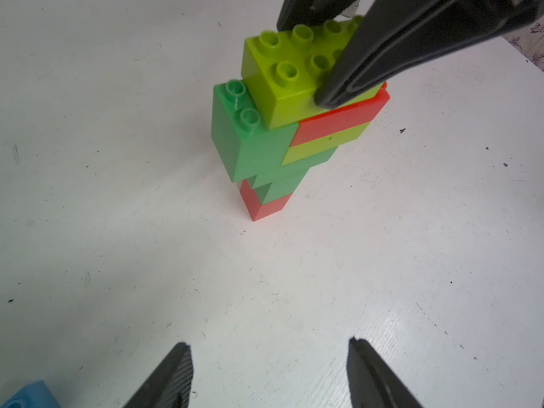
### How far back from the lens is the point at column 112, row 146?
It's roughly 9.6 inches from the lens.

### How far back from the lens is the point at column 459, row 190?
It's roughly 13.0 inches from the lens.

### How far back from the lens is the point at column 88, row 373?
It's roughly 7.2 inches from the lens.

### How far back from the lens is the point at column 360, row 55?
It's roughly 3.5 inches from the lens.

